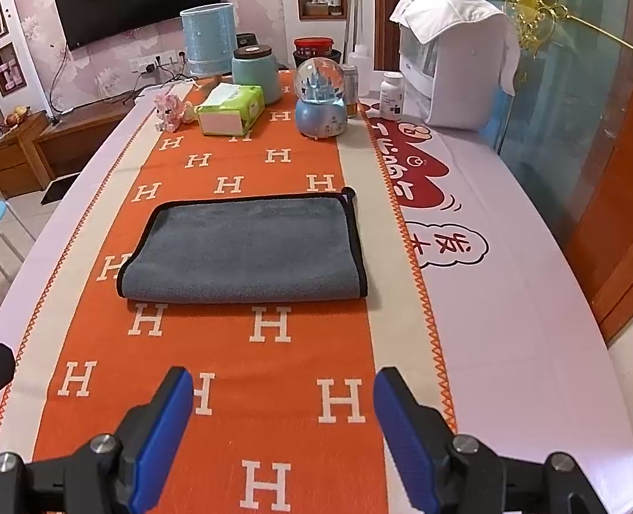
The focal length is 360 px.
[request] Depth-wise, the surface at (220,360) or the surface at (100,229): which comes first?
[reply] surface at (220,360)
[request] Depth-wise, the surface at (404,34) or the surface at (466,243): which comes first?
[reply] surface at (466,243)
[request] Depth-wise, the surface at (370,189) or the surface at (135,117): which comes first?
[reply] surface at (370,189)
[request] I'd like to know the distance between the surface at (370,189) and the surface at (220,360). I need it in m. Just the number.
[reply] 0.343
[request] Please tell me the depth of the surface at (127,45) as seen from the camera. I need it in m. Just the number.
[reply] 1.806
